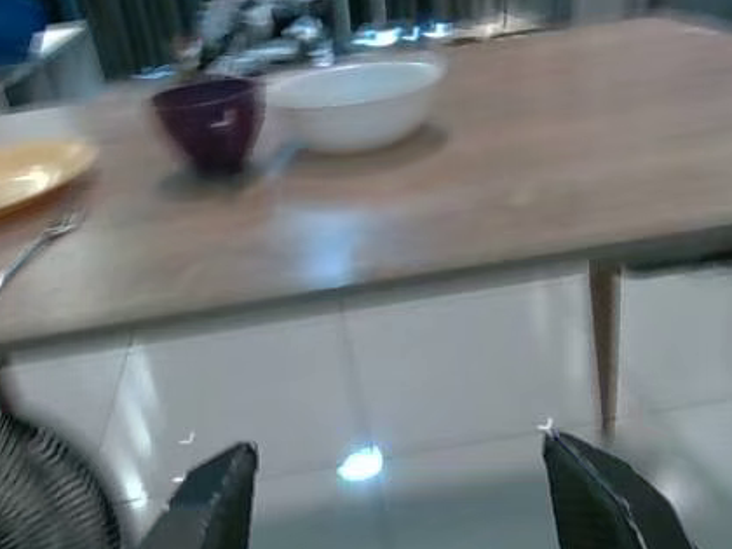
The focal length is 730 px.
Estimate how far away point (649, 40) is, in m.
0.811
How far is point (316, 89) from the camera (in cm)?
64.0
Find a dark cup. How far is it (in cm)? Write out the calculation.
Location: (210, 117)
Opposite edges: (171, 138), (259, 116)
Apparent size = √((259 - 171)² + (138 - 116)²) = 91 px
Real size ≈ 6.9 cm
Distance = focal length · real size / apparent size = 730 · 6.9 / 91 = 55.4 cm
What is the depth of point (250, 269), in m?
0.426
